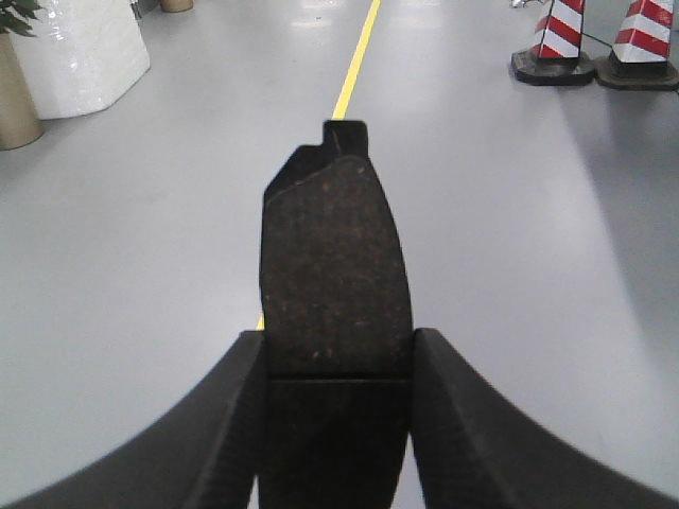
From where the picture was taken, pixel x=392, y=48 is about 10.4 ft away.
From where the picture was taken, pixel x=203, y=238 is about 6.0 ft away.
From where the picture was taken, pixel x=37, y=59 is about 8.0 ft away.
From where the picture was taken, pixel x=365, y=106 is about 8.4 ft away.
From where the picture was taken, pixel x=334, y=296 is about 0.4 ft away.
